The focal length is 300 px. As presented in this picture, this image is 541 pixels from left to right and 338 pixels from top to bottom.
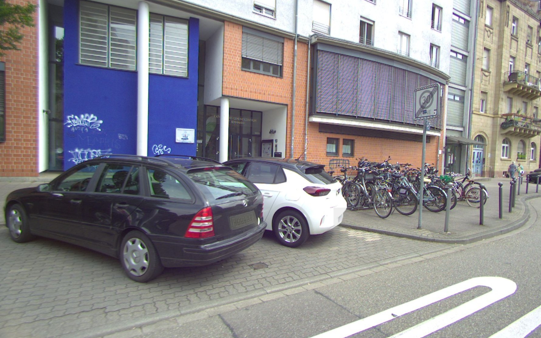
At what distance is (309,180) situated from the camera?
508 centimetres

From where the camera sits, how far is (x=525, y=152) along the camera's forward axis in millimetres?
32343

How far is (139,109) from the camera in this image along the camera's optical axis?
12.3 metres

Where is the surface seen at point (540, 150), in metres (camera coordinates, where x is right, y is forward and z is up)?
(30.95, 33.83, 2.03)

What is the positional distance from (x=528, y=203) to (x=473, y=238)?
813 cm

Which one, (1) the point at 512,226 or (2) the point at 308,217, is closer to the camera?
(2) the point at 308,217

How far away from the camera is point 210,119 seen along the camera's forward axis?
54.8ft

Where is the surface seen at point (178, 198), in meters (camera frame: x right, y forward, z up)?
(-1.04, 3.40, -0.32)

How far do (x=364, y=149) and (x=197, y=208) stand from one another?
17.2m

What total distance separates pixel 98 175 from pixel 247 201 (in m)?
2.16

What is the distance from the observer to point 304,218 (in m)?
4.90

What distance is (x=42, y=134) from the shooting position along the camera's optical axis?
12003mm

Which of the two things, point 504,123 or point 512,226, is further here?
point 504,123

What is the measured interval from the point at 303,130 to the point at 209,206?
524 inches

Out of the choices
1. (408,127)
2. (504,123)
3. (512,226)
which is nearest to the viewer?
(512,226)

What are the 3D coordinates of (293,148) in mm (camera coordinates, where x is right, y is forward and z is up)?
(1218, 16069, 1072)

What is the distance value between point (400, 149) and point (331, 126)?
6.58m

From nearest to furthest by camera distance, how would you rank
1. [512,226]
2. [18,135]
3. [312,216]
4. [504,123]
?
[312,216]
[512,226]
[18,135]
[504,123]

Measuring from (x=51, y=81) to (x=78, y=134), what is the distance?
192 inches

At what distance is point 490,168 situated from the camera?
26852 millimetres

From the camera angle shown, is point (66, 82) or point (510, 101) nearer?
point (66, 82)

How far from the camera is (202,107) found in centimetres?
1620

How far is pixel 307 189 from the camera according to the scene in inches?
199
